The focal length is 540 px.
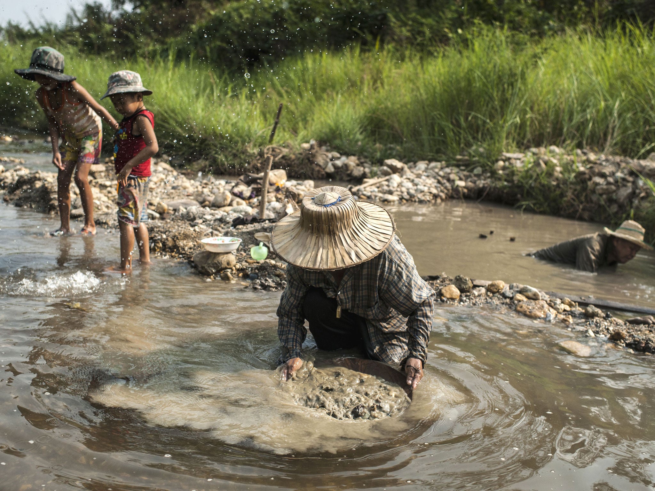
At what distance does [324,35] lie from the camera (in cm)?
1448

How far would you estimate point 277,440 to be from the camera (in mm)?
2182

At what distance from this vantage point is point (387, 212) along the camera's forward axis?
2.46 m

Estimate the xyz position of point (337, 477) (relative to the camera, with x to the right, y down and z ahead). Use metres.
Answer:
(0.04, 0.85, 1.98)

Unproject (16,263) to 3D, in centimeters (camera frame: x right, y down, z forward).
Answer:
(-246, 15, 428)

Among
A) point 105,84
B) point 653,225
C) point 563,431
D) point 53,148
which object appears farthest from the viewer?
point 105,84

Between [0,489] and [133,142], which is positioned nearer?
[0,489]

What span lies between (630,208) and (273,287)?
5.01 metres

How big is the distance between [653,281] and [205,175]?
6.49m

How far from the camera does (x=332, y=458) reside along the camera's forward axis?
209 cm

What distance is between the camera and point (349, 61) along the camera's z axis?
11219 millimetres

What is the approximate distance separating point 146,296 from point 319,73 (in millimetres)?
8414

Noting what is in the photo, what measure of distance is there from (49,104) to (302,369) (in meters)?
3.48

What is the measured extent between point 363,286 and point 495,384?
940 mm

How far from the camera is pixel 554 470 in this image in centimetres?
208

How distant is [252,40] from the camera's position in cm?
1586

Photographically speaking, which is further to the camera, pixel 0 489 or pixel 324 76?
pixel 324 76

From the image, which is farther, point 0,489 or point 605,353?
point 605,353

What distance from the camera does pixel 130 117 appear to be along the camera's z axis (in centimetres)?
392

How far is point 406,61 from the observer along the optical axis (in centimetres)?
1066

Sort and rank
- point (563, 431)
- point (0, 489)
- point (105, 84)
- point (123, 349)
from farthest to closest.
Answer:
point (105, 84), point (123, 349), point (563, 431), point (0, 489)

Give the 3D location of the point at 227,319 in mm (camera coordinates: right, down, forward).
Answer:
(-651, 481, 3510)

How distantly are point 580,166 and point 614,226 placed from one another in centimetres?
97
